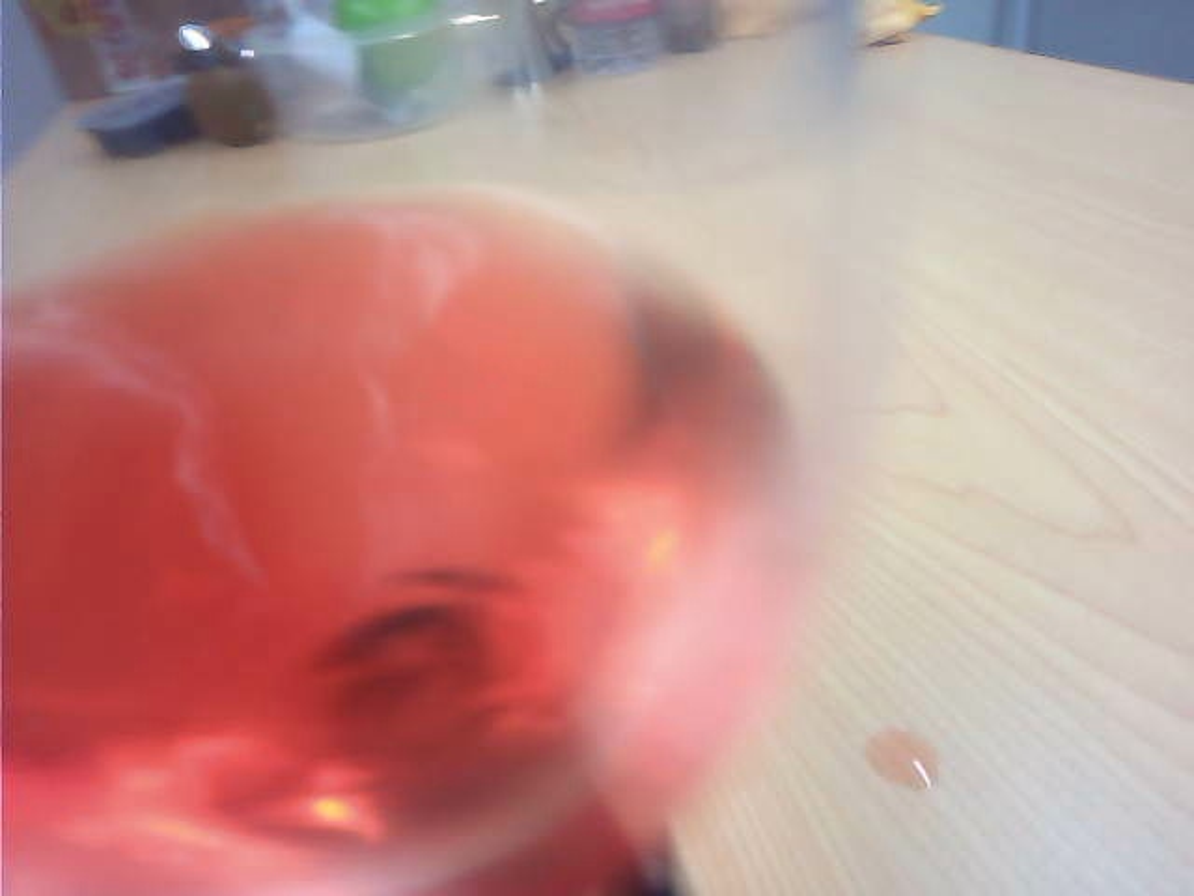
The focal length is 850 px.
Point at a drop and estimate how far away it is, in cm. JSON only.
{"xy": [902, 756], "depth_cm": 17.6}
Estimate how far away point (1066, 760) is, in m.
0.170
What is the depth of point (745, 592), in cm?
22.3
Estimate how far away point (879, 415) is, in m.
0.281
